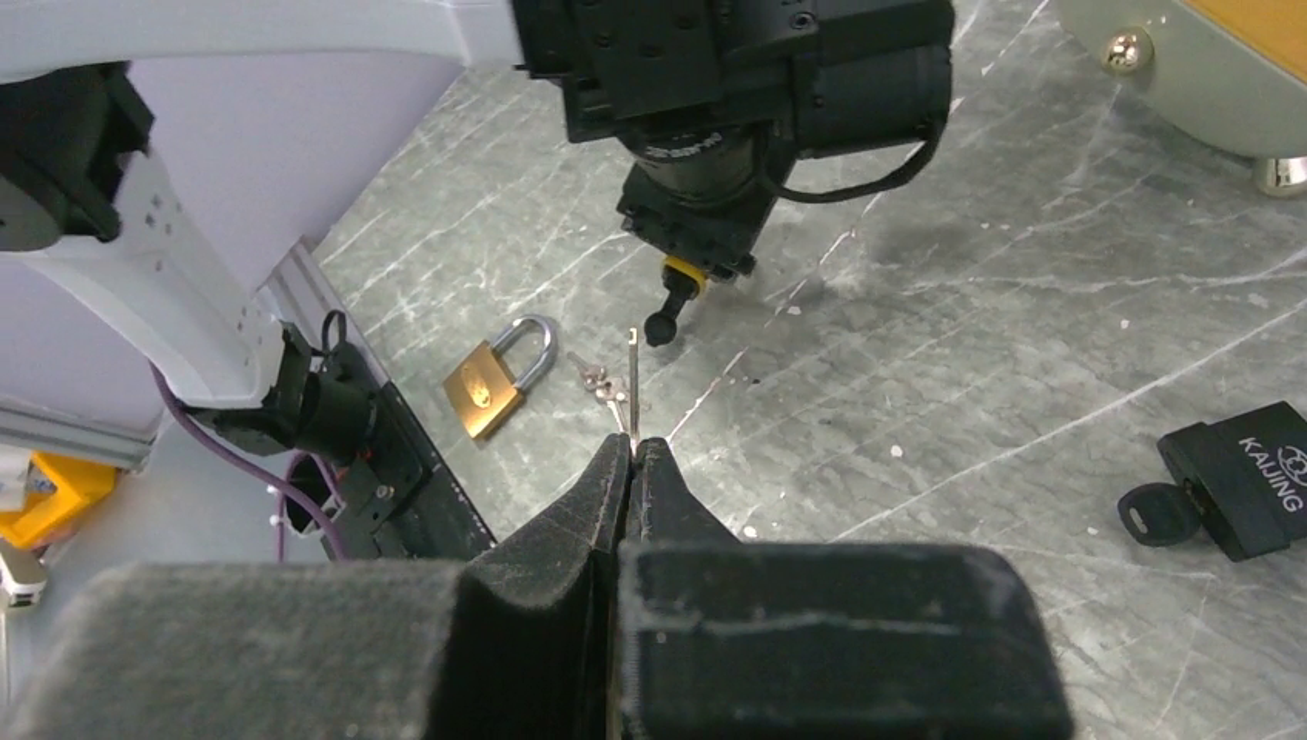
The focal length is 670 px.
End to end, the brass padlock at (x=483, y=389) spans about 102 mm.
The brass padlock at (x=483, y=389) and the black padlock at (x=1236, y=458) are 450 mm apart.
